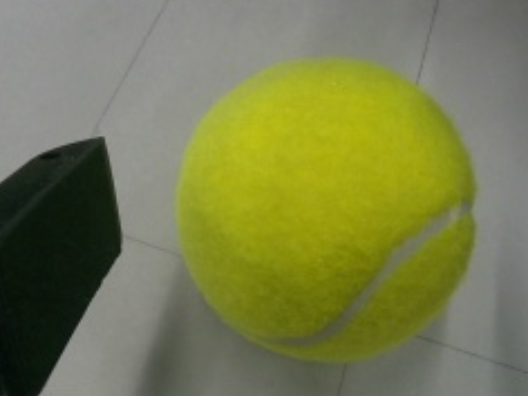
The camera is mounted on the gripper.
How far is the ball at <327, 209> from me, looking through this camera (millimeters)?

81 mm

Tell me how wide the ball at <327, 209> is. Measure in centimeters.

5.7 cm

